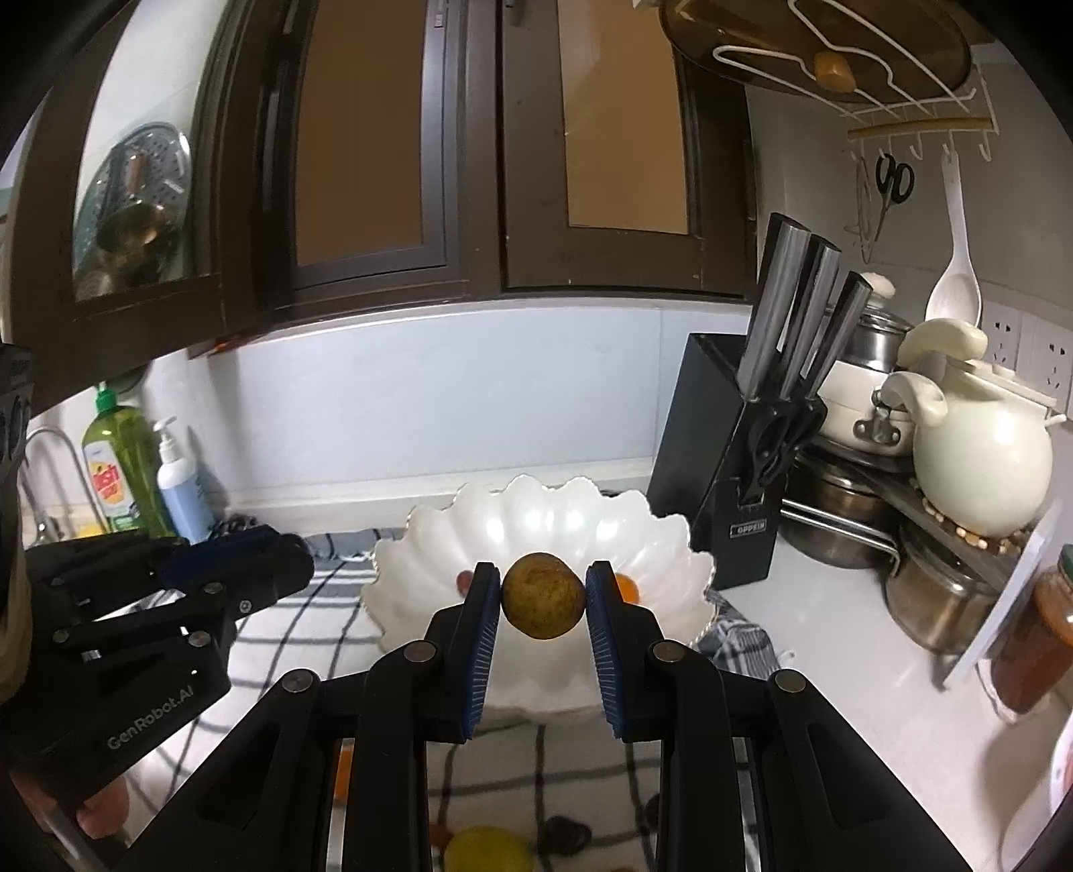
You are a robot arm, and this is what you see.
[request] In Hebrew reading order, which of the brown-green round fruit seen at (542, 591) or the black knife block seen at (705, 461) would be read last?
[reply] the brown-green round fruit
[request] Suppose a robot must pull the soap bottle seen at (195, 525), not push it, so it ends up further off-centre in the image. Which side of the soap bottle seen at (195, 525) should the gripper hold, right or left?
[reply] left
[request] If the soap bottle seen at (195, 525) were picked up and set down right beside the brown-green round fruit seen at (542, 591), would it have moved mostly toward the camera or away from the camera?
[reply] toward the camera
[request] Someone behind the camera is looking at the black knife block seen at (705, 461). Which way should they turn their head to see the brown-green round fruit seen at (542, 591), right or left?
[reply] left
